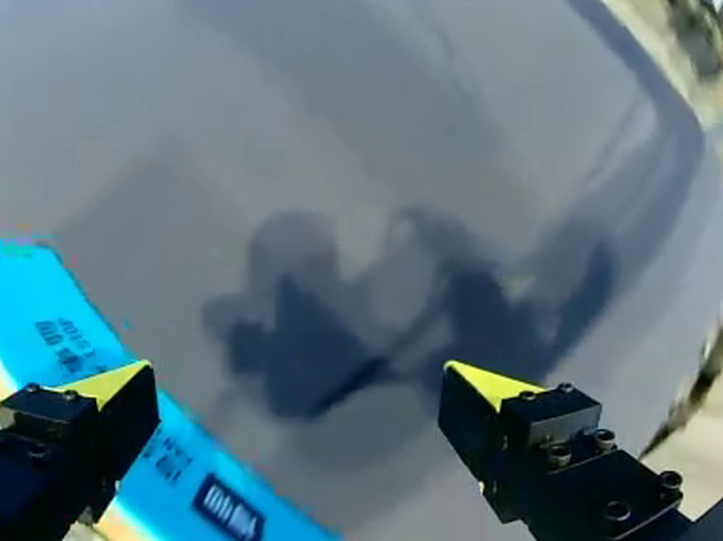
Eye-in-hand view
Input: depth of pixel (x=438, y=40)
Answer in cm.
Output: 32.1 cm
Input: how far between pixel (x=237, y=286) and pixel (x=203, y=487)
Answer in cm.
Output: 15.3 cm
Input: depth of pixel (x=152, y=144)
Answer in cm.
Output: 28.7 cm
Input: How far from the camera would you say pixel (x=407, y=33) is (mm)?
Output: 317 mm
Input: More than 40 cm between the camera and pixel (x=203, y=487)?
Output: no
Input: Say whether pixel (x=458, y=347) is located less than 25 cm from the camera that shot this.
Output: no
